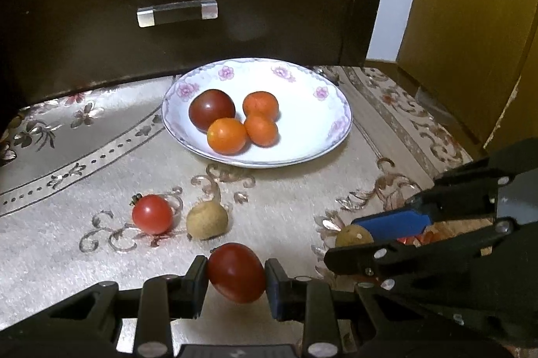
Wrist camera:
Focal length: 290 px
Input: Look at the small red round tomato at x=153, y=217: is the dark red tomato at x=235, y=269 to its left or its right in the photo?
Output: right
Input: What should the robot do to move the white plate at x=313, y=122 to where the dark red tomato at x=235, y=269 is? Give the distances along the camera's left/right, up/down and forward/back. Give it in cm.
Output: 8 centimetres to the left; 11 centimetres down; 15 centimetres back
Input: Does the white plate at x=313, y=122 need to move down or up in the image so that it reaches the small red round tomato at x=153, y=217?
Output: down
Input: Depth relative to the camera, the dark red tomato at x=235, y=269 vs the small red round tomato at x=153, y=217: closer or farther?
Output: closer
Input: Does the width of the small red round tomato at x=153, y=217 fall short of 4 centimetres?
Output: yes
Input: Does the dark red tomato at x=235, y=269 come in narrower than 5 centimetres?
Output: yes
